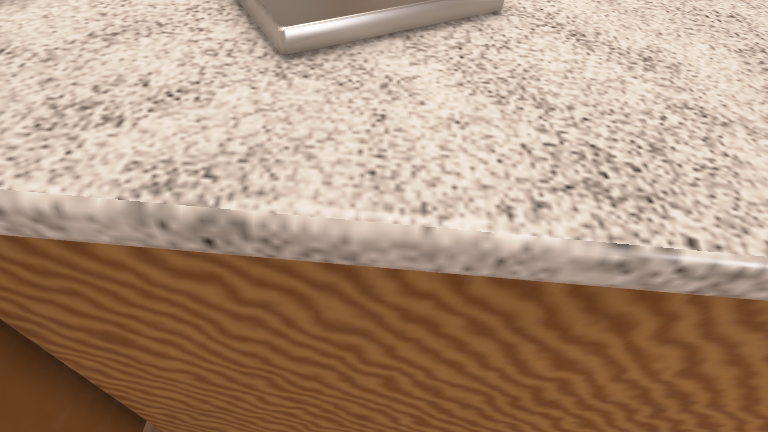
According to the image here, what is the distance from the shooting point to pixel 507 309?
1.321 feet

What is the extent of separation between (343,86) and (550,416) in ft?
2.078

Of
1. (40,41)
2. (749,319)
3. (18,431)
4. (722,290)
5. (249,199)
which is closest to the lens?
(249,199)

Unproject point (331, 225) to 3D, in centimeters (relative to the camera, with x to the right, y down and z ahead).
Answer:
(-3.2, 0.6, 24.3)

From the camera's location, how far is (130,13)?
387 mm

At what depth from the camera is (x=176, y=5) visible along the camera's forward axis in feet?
1.326

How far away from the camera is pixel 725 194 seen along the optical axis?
11.00 inches

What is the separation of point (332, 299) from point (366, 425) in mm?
491

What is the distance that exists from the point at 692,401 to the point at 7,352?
936 millimetres

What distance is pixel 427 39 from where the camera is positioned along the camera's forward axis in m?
0.396

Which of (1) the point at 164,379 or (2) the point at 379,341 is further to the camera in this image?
(1) the point at 164,379

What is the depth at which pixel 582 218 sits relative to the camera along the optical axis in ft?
0.837

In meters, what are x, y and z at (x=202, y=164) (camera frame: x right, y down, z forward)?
(-0.118, -0.033, 0.262)

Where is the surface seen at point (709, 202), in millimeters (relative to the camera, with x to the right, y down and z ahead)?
(220, -9, 273)

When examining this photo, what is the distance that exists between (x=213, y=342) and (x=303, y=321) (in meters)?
0.145

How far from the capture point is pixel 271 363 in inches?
21.77

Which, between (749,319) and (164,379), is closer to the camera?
(749,319)

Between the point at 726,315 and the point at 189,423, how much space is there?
932mm

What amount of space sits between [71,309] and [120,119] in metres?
0.298

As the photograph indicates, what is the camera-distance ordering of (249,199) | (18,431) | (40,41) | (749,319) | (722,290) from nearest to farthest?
1. (249,199)
2. (722,290)
3. (40,41)
4. (749,319)
5. (18,431)

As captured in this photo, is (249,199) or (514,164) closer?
(249,199)

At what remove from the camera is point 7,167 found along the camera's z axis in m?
0.248

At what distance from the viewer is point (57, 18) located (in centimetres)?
37.0
